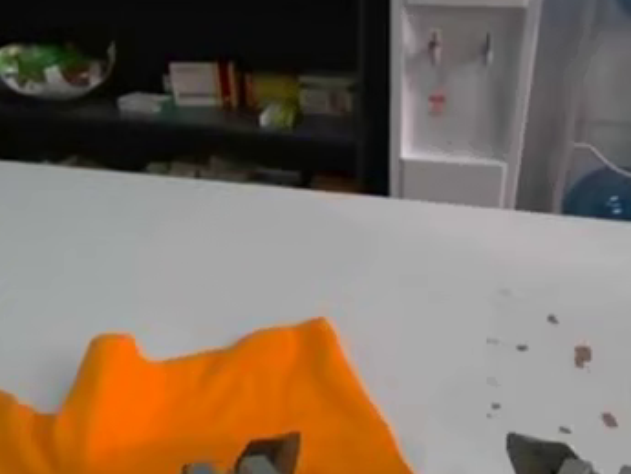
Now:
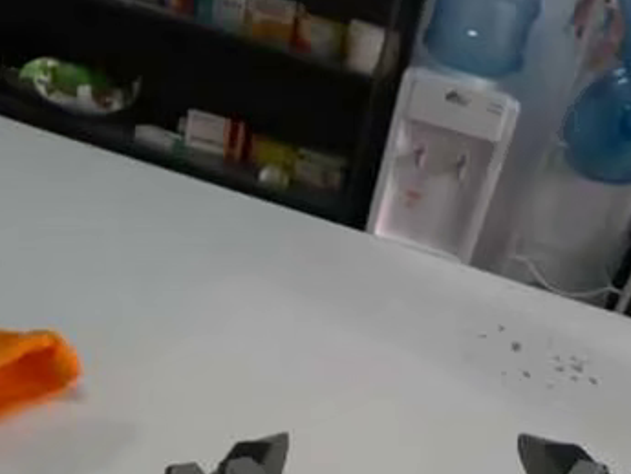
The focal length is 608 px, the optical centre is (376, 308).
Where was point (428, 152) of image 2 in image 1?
[444, 42]
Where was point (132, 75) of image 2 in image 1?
[105, 42]
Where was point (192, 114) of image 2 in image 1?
[175, 68]
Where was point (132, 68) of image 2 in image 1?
[102, 33]
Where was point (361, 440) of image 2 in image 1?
out of view
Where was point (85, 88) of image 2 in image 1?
[52, 70]
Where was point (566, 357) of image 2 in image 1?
out of view
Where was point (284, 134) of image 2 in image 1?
[280, 64]
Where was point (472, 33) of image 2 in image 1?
out of view
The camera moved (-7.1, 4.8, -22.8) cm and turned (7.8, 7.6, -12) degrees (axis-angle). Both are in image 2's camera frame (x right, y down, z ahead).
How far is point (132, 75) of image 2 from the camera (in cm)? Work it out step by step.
In image 1: (105, 42)
Lens distortion: small
Corrected for the turn = (105, 42) rotated by (-7.8, -7.6, 12) degrees = (76, 64)
Disparity in x = 76 - 132 = -56 px
Pixels from centre = 76 - 376 = -300 px
Depth = (focal length * move right - pixels from centre * move ahead) / disparity = (608 * (-7.1) - (-300) * (-22.8)) / (-56) = (-4316.8 - 6840) / (-56) = -11156.8 / (-56) = 199.2 cm
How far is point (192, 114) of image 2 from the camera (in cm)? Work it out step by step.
In image 1: (175, 68)
Lens distortion: small
Corrected for the turn = (175, 68) rotated by (-7.8, -7.6, 12) degrees = (141, 106)
Disparity in x = 141 - 192 = -51 px
Pixels from centre = 141 - 376 = -235 px
Depth = (focal length * move right - pixels from centre * move ahead) / disparity = (608 * (-7.1) - (-235) * (-22.8)) / (-51) = (-4316.8 - 5358) / (-51) = -9674.8 / (-51) = 189.7 cm
